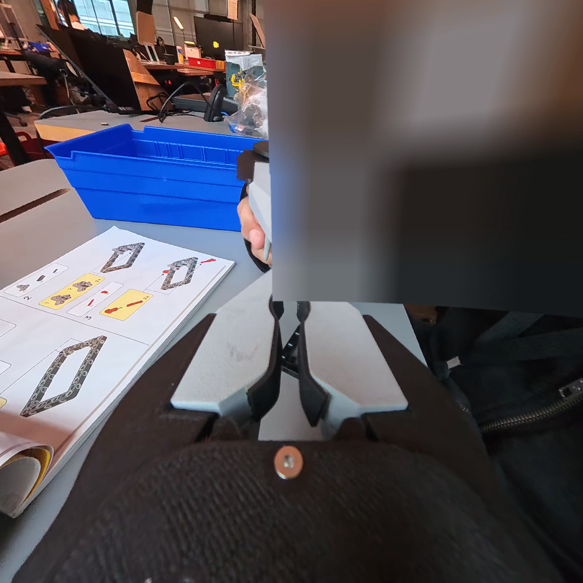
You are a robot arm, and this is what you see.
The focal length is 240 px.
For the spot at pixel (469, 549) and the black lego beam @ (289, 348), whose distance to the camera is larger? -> the black lego beam @ (289, 348)
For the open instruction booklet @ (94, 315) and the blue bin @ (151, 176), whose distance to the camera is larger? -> the blue bin
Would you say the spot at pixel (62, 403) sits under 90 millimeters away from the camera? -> no
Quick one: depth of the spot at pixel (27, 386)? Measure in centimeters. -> about 18.7 centimeters
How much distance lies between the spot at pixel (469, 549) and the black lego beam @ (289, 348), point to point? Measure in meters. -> about 0.201 meters
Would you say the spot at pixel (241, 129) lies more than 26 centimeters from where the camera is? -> yes
